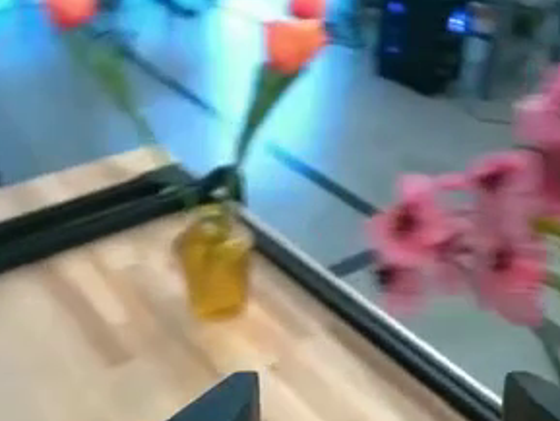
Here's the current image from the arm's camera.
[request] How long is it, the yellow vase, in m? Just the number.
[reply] 0.111
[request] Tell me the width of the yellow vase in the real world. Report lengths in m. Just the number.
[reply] 0.068
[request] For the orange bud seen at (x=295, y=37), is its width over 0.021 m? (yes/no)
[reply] Yes.
